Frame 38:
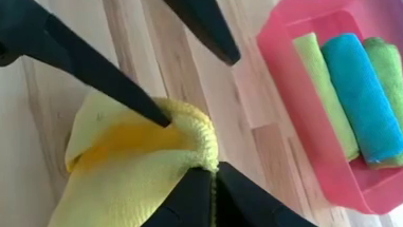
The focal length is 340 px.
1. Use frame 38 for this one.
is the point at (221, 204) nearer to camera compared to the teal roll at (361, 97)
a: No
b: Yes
b
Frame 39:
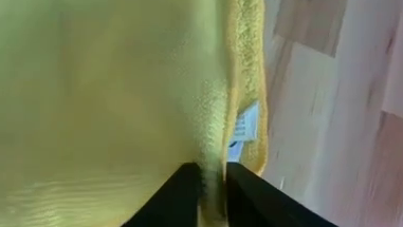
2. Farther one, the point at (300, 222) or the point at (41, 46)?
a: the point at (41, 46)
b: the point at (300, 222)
a
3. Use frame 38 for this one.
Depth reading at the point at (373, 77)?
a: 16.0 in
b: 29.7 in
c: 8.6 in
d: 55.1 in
a
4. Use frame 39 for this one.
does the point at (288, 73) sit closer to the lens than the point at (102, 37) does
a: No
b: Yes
a
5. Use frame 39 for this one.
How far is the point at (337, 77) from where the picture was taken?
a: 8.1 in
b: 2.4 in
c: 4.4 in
a
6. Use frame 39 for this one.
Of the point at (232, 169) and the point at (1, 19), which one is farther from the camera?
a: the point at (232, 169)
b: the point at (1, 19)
b
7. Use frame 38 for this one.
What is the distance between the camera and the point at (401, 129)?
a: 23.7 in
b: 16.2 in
b
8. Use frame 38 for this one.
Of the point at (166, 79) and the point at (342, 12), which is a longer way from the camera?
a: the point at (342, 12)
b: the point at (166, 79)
a
